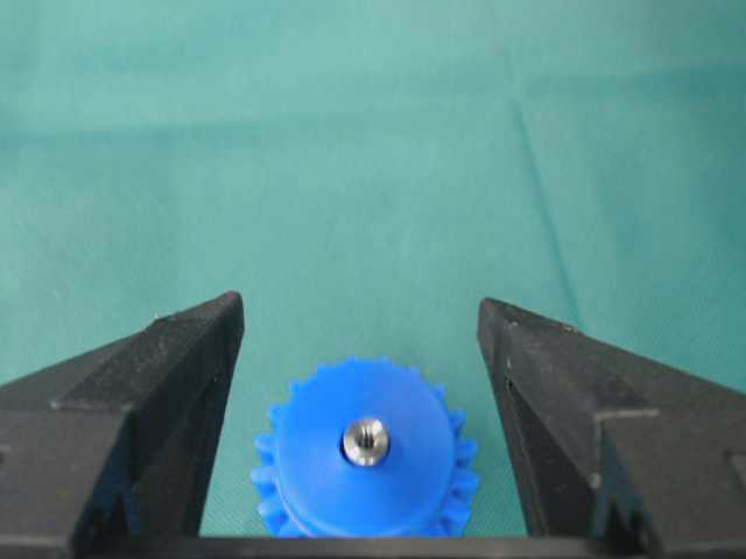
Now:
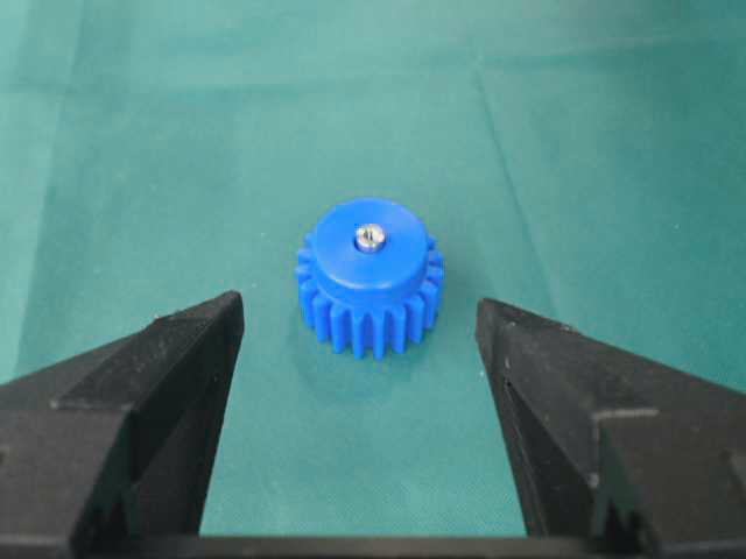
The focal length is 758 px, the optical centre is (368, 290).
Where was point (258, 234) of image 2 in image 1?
hidden
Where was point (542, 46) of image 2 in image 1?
[606, 61]
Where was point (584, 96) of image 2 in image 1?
[668, 140]
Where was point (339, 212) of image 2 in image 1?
[318, 379]
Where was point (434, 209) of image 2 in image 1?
[459, 325]
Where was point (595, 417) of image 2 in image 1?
on the gripper
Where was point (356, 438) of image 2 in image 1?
out of view
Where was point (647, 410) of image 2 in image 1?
on the gripper
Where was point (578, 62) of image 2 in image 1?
[657, 87]
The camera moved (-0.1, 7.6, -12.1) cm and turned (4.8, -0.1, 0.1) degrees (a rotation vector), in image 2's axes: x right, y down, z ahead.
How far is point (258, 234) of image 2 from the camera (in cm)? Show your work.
Same point in image 1: hidden, so can't triangulate
Depth ≈ 37.5 cm
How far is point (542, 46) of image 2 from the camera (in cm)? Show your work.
Same point in image 1: (606, 61)
Lens distortion: small
Corrected for the turn = (606, 61) rotated by (-4.8, 0.1, -0.1) degrees = (602, 128)
Disparity in y = 128 − 46 = 82 px
Pixels from centre = 128 − 290 = -162 px
Depth = (focal length × move down − pixels from centre × move ahead) ÷ disparity = (758 × 7.6 − (-162) × (-12.1)) ÷ 82 = (5760.8 − 1960.2) ÷ 82 = 3800.6 ÷ 82 = 46.3 cm
